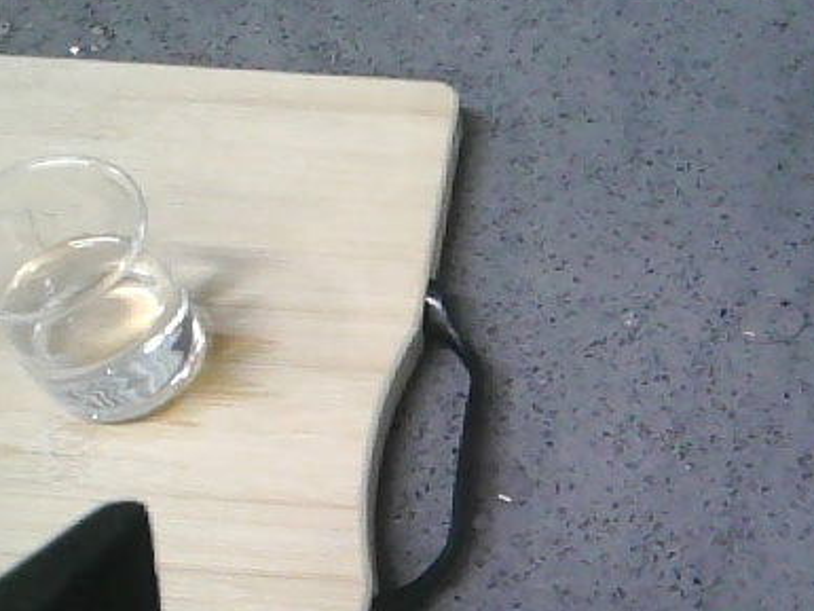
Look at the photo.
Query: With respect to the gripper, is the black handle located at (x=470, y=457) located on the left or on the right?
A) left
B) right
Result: A
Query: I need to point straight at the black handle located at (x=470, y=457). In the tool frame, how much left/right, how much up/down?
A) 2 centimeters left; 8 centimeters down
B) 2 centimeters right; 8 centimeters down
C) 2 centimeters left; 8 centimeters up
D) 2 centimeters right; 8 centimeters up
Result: A
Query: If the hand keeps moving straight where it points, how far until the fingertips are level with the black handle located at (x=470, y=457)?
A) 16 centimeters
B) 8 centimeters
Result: A
